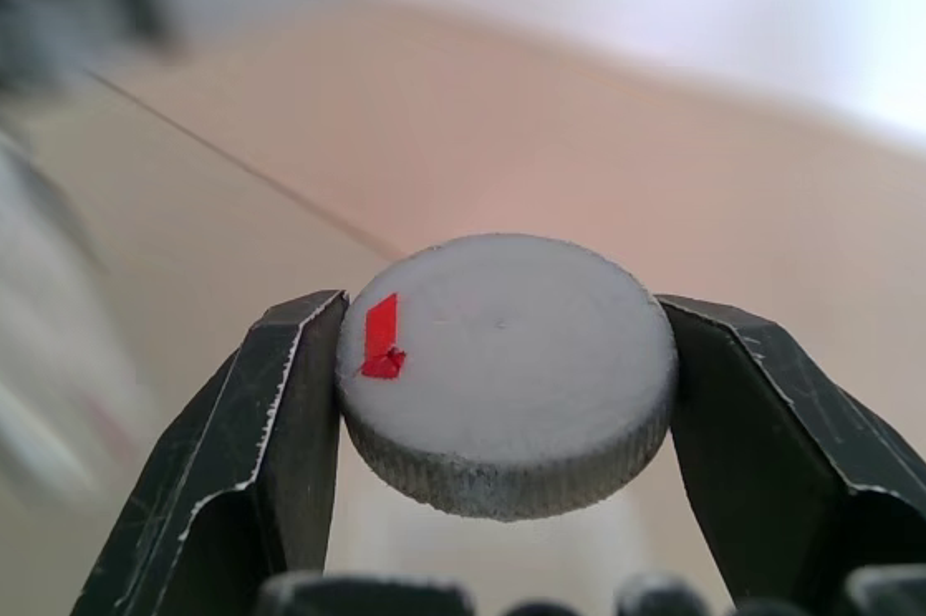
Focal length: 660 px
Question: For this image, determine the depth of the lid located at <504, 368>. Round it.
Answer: 9cm

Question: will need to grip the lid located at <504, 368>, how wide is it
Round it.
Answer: 4cm

